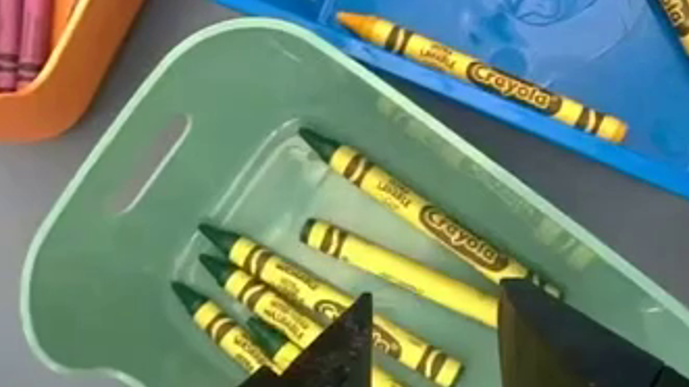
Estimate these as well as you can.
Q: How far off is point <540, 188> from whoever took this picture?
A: ~20.1 centimetres
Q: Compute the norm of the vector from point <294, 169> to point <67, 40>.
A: ~7.5 centimetres
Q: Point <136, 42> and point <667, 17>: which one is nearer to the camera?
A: Point <667, 17>
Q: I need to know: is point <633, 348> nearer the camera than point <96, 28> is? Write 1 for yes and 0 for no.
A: 1
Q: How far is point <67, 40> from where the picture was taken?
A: ~19.1 centimetres
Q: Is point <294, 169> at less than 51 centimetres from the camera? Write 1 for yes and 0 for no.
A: 1
